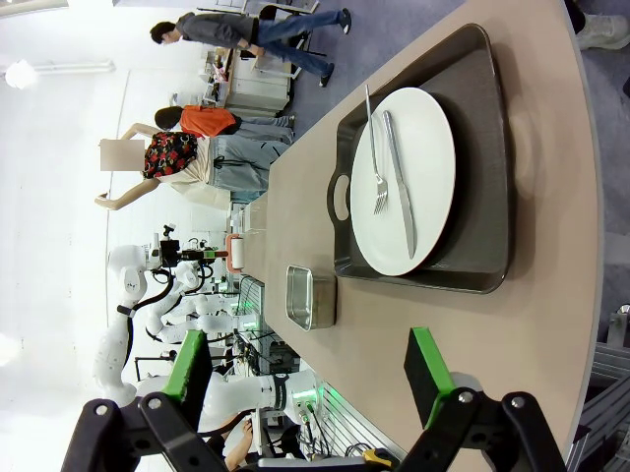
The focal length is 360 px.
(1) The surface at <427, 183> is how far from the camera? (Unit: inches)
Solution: 16.4
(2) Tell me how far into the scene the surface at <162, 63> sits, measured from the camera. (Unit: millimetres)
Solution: 4640
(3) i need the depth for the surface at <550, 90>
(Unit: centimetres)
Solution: 25.8
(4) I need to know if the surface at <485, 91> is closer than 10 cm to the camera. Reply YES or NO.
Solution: NO
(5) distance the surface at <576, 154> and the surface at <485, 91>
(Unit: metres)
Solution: 0.137
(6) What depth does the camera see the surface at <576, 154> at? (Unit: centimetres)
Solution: 23.9
